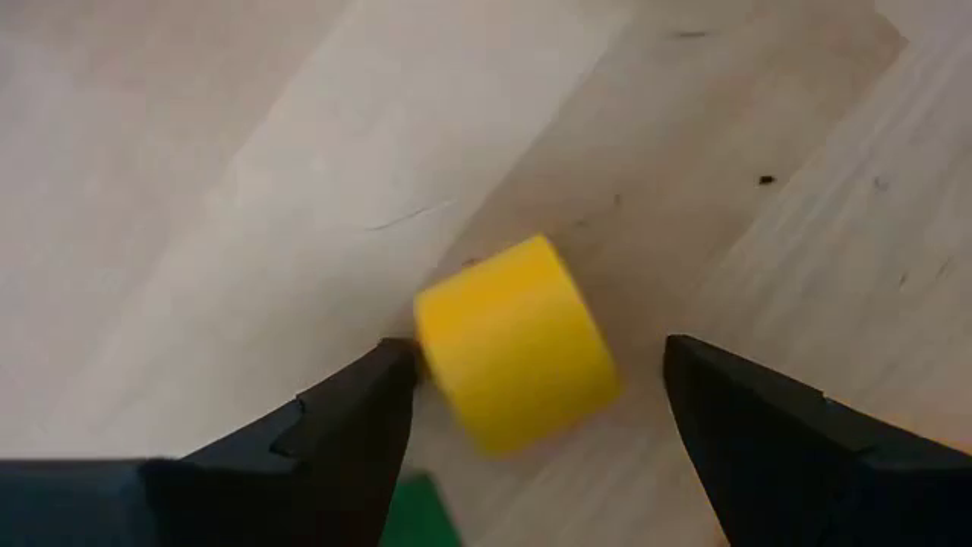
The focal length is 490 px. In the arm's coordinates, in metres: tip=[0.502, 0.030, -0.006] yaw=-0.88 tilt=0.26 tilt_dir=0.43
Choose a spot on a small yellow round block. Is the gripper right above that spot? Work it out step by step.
Small yellow round block: at (517, 365)
Going straight down, the gripper lands at: (535, 364)
Error right in the picture ≈ -0.007 m
Error up in the picture ≈ 0.007 m
Picture right, in the arm's axes = (cos(yaw), sin(yaw)) = (cos(-0.88), sin(-0.88)) = (0.637, -0.771)
Picture up, in the arm's axes = (-sin(yaw), cos(yaw)) = (0.771, 0.637)
Move = error right × picture right + error up × picture up = -0.007 × (0.637, -0.771) + 0.007 × (0.771, 0.637) = (0.001, 0.010) m
Target = tip + move = (0.502, 0.030) + (0.001, 0.010) = (0.503, 0.040) m
Distance to move = √(0.001² + 0.010²) = 0.010 m
Lined up (within 0.02 m)? 0.010 < 0.02, so yes
